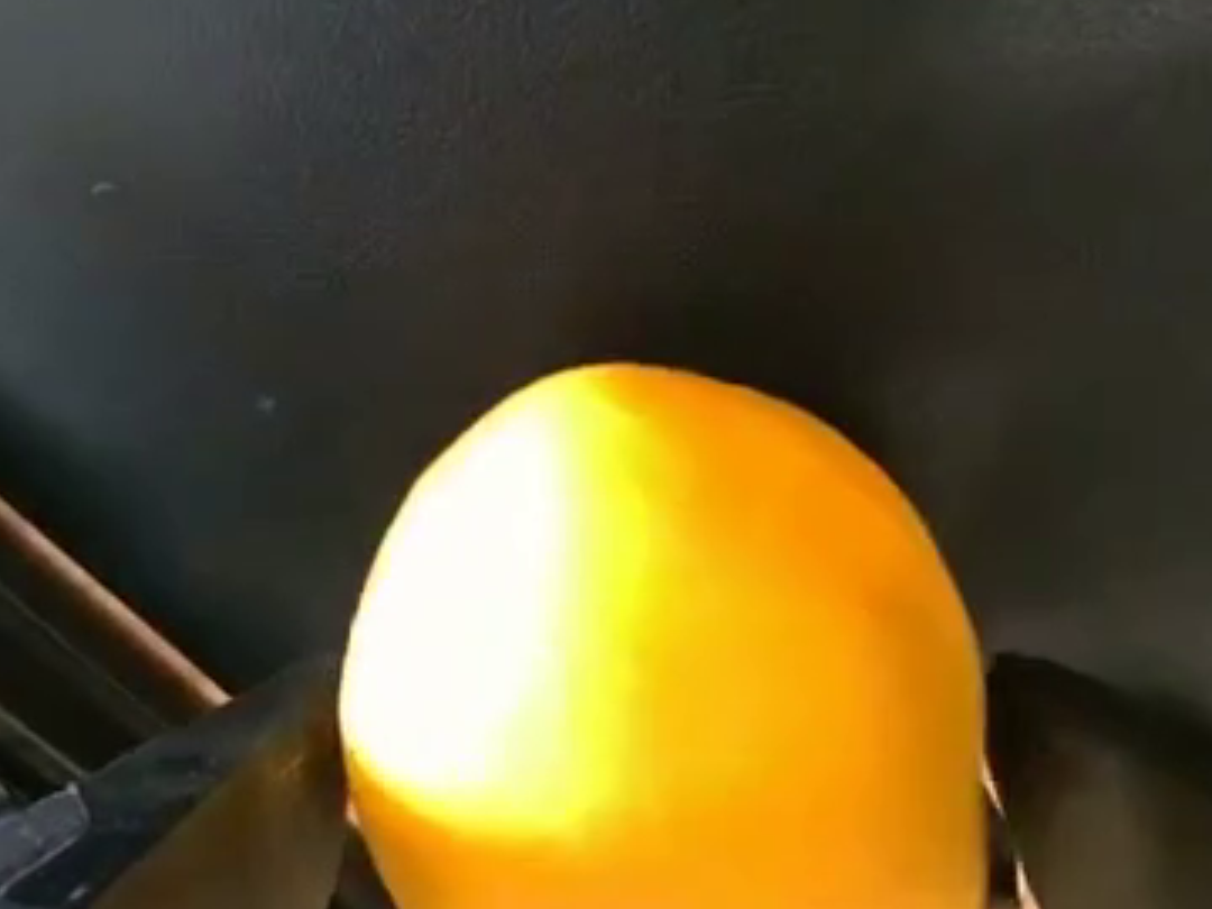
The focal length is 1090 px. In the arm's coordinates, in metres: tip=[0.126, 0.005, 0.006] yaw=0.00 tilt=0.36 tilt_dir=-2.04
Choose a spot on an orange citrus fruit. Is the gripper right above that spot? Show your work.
Orange citrus fruit: pixel (658, 718)
Where the gripper would land: (676, 697)
Error right in the image ≈ -0.001 m
Error up in the image ≈ 0.017 m
Image right, in the arm's axes = (cos(yaw), sin(yaw)) = (cos(0.00), sin(0.00)) = (1.000, 0.000)
Image up, in the arm's axes = (-sin(yaw), cos(yaw)) = (0.000, 1.000)
Move = error right × image right + error up × image up = -0.001 × (1.000, 0.000) + 0.017 × (0.000, 1.000) = (-0.001, 0.017) m
Target = tip + move = (0.126, 0.005) + (-0.001, 0.017) = (0.125, 0.022) m
Distance to move = √((-0.001)² + 0.017²) = 0.017 m
Lined up (within 0.02 m)? 0.017 < 0.02, so yes
